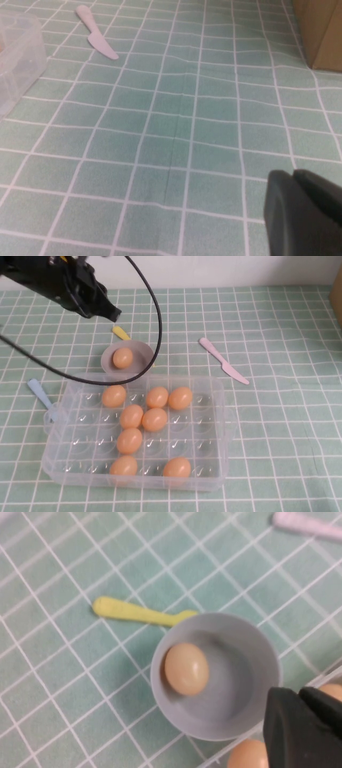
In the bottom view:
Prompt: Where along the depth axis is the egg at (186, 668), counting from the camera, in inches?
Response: 13.0 inches

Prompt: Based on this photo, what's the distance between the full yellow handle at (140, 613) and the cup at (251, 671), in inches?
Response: 5.8 inches

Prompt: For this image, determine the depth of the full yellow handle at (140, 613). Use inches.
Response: 15.6 inches

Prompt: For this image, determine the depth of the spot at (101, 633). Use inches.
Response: 15.8 inches

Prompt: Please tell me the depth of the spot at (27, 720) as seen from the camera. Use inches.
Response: 15.1 inches

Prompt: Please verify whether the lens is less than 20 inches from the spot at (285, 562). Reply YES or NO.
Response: YES

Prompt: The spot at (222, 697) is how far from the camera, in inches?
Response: 13.8 inches

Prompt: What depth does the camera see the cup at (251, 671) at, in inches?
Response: 13.7 inches

